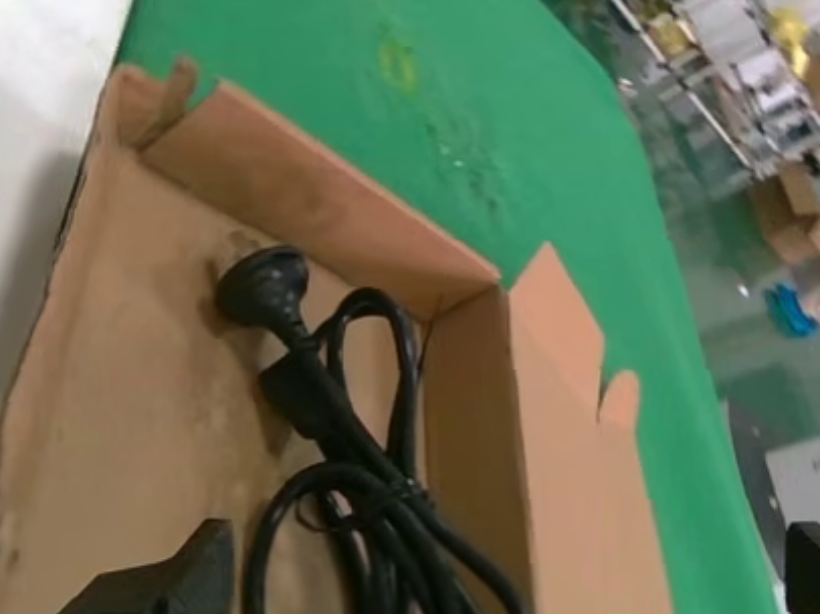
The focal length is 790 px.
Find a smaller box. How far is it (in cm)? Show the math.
Position in the image: (794, 223)
Opposite edges: (771, 178), (815, 258)
Size in pixels = sqrt((815 - 771)**2 + (258 - 178)**2) = 91 px
Physical size ~ 59.9 cm
Distance = focal length * physical size / size in pixels = 790 * 59.9 / 91 = 520.0 cm
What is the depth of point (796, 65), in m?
4.754
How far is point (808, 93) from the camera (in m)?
4.865
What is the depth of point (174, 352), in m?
0.285
